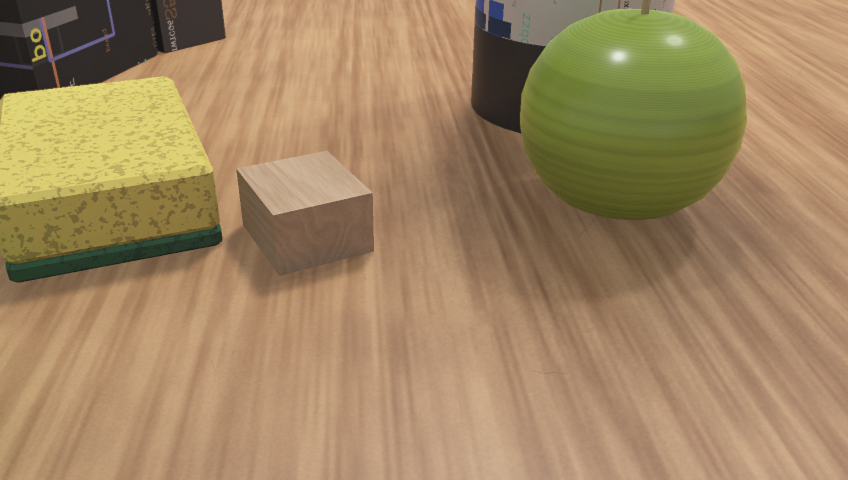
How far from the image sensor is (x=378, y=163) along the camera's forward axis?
31.3cm

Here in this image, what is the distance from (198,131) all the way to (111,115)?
0.063 meters

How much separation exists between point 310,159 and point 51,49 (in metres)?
0.174

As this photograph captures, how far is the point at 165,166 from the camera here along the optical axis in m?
0.241

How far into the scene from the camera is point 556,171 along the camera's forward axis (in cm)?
25.3

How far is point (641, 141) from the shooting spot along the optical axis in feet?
0.762

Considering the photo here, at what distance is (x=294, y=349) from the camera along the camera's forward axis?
0.208 metres

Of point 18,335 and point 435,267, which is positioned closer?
point 18,335

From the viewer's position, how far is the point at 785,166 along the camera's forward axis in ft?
1.034

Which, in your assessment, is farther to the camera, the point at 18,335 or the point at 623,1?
the point at 623,1

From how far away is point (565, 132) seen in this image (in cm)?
24.2

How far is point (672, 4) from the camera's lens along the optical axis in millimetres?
330

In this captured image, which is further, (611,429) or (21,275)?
(21,275)

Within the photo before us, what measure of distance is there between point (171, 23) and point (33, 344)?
0.902 ft

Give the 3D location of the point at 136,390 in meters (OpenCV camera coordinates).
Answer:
(-0.072, 0.038, 0.194)

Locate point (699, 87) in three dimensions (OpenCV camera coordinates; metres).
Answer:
(0.082, -0.046, 0.232)

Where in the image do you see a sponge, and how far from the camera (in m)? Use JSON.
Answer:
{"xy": [101, 178], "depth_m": 0.234}

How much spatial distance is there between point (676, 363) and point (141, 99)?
0.698 ft
